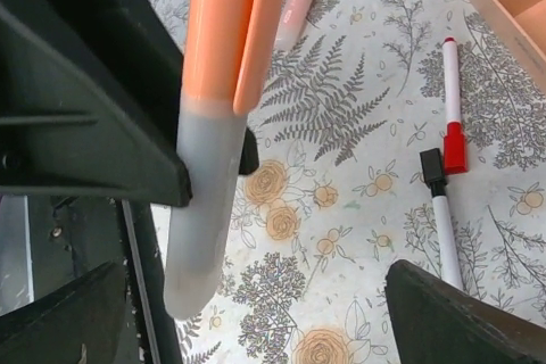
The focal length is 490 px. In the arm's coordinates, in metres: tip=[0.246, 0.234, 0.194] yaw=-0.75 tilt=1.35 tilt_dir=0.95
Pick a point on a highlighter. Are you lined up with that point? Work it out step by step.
Highlighter: pixel (218, 125)
Going straight down, the gripper lands at: (415, 354)
Error right in the image ≈ 0.013 m (as if seen from straight overhead; perspective puts the point's pixel left of the landing spot)
Error up in the image ≈ 0.026 m
Image right, in the arm's axes = (cos(yaw), sin(yaw)) = (cos(-0.75), sin(-0.75)) = (0.732, -0.682)
Image up, in the arm's axes = (-sin(yaw), cos(yaw)) = (0.682, 0.732)
Move = error right × image right + error up × image up = 0.013 × (0.732, -0.682) + 0.026 × (0.682, 0.732) = (0.027, 0.010) m
Target = tip + move = (0.246, 0.234) + (0.027, 0.010) = (0.273, 0.244) m
Length of the move = √(0.027² + 0.010²) = 0.029 m
Lined up (within 0.02 m)? 0.029 ≥ 0.02, so no
